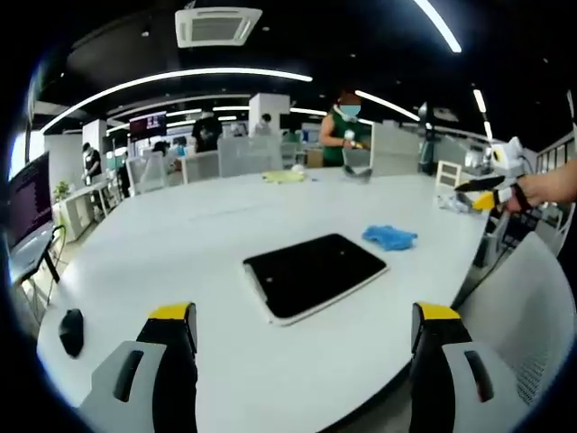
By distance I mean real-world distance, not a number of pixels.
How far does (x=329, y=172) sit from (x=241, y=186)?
64.5 centimetres

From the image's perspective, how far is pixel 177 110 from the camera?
411.2 cm

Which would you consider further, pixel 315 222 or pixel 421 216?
pixel 421 216

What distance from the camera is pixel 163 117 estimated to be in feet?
6.57

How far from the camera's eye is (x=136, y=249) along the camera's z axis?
348 mm

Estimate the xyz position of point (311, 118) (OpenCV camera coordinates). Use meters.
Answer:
(0.378, -3.102, 5.261)

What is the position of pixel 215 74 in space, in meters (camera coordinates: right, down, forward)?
(-2.064, -3.620, 3.387)

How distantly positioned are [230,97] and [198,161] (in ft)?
15.25

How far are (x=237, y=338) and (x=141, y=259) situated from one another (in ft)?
1.02

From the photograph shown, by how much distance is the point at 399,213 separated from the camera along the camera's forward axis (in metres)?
0.59

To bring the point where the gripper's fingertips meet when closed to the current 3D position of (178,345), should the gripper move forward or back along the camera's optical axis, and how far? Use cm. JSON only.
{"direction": "back", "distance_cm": 6.5}

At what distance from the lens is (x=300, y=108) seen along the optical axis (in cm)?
525.3

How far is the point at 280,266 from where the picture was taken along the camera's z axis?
0.33 m

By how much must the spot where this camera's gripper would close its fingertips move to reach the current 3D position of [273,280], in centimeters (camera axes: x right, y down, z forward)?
(-3.9, 4.6, 17.3)

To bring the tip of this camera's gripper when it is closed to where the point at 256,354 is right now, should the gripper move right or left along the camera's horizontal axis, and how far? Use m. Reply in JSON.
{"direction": "left", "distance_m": 0.047}

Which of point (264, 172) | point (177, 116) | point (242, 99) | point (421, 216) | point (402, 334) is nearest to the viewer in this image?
point (402, 334)

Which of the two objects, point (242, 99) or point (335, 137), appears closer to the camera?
point (335, 137)

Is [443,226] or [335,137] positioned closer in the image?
[443,226]

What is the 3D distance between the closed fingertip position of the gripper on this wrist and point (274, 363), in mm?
120

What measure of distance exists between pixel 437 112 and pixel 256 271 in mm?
5841

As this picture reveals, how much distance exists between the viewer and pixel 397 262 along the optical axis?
1.132 ft

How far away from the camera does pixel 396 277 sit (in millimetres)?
303

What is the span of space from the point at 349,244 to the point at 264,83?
5.59 meters

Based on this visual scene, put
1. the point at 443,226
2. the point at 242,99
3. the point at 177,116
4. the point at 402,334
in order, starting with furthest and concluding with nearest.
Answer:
the point at 242,99
the point at 177,116
the point at 443,226
the point at 402,334

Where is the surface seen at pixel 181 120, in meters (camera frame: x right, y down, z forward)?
(-3.475, -2.956, 4.315)

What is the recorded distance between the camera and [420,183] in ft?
3.75

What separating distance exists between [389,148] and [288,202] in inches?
39.18
